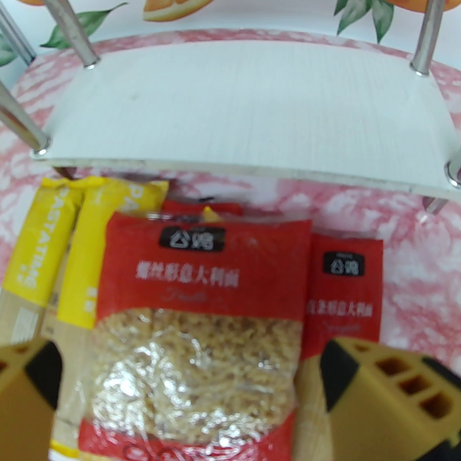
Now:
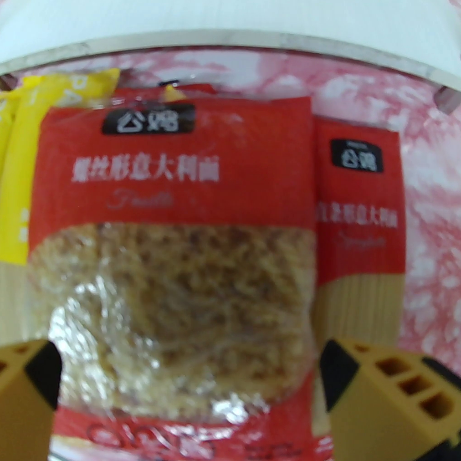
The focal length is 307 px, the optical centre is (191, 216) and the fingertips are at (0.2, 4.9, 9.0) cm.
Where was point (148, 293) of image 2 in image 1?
[184, 356]
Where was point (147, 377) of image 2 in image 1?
[176, 412]
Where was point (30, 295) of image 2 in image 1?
[93, 350]
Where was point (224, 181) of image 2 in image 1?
[241, 287]
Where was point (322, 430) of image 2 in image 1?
out of view
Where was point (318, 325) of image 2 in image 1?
[299, 387]
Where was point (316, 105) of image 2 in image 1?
[319, 220]
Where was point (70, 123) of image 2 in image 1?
[135, 232]
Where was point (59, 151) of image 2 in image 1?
[126, 253]
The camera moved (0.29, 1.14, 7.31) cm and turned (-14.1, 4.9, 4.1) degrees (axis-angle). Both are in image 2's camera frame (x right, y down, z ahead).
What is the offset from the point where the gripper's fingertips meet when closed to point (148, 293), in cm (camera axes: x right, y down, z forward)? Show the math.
Same point in image 1: (184, 356)
Lens distortion: too large to triangulate
Estimated depth ≈ 13.5 cm
Right of the camera = (x − centre x) × depth ÷ focal length = (148 − 191) × 13.5 ÷ 307 = -1.9 cm
Down from the camera = (y − centre y) × depth ÷ focal length = (293 − 216) × 13.5 ÷ 307 = 3.4 cm
From the fingertips = (right, down, depth) − fingertips = (-1.9, 3.4, 13.5) − (0.2, 4.9, 9.0) = (-2.1, -1.5, 4.5) cm
Between the fingers? no
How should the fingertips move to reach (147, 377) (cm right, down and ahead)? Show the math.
Same point in image 1: (176, 412)
Lens distortion: too large to triangulate
Estimated depth ≈ 12.9 cm
Right of the camera ≈ -2.1 cm
Down from the camera ≈ 7.7 cm
From the fingertips = (right, down, depth) − fingertips = (-2.1, 7.7, 12.9) − (0.2, 4.9, 9.0) = (-2.3, 2.8, 3.9) cm
Between the fingers? no
